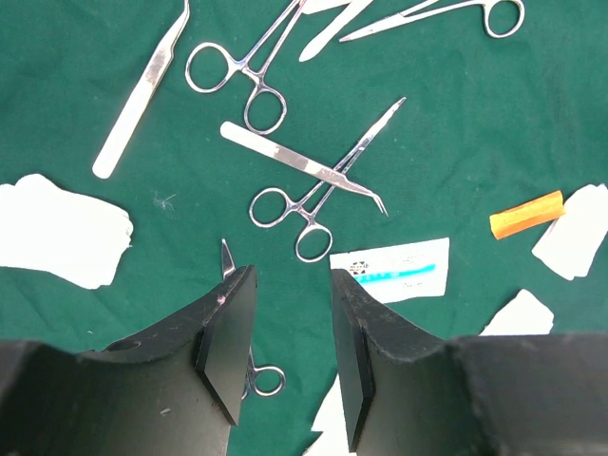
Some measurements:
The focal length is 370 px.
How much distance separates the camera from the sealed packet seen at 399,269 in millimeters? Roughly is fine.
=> About 279 mm.
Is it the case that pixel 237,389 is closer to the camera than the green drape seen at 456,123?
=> Yes.
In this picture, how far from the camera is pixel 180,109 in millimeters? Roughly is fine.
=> About 218 mm.
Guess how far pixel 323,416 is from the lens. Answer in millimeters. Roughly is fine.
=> About 308 mm.
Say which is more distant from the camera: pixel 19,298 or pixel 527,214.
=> Pixel 527,214.
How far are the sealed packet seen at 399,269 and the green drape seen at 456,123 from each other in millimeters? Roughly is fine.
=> About 111 mm.
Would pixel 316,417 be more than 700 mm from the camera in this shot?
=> No.
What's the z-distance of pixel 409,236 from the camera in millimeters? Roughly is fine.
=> About 274 mm.
